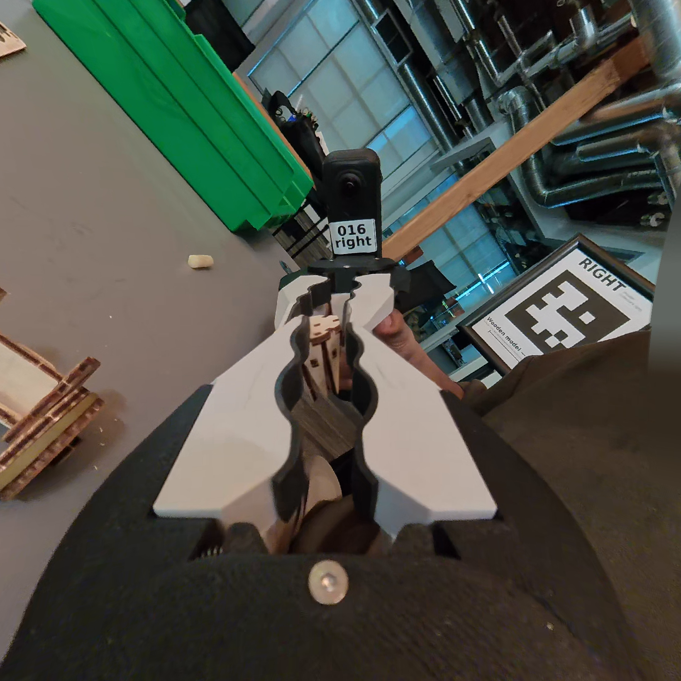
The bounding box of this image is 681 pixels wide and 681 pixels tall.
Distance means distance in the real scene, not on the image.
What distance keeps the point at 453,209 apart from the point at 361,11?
14.859 ft

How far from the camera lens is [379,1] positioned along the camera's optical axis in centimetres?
482.0

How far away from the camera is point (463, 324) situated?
775mm

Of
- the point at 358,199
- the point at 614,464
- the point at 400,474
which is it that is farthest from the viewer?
the point at 358,199

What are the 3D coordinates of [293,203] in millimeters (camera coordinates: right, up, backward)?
(-77, 225, -562)

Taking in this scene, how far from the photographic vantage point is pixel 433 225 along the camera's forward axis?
2.675 meters

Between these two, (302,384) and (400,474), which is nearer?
(400,474)

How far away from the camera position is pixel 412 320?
15.257 feet

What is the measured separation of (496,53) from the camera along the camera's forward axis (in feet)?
12.107

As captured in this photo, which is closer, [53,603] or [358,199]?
[53,603]

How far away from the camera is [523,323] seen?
720 millimetres

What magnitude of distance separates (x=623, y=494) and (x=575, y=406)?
0.086 m

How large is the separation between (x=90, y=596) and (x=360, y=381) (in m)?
0.075

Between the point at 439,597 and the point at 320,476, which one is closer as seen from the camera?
the point at 439,597

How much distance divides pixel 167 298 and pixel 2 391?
13.3cm

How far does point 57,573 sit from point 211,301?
229 millimetres

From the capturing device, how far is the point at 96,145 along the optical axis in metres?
0.265

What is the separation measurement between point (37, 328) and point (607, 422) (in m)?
0.339

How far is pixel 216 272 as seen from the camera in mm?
301

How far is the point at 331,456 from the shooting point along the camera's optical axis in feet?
5.646

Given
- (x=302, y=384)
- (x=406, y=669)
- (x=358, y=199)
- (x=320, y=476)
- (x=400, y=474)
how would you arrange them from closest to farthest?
1. (x=406, y=669)
2. (x=400, y=474)
3. (x=302, y=384)
4. (x=358, y=199)
5. (x=320, y=476)

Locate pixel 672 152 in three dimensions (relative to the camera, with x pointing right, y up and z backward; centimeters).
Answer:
(195.3, 109.7, -205.2)

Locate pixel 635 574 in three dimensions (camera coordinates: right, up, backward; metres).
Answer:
(0.144, -0.115, -0.162)
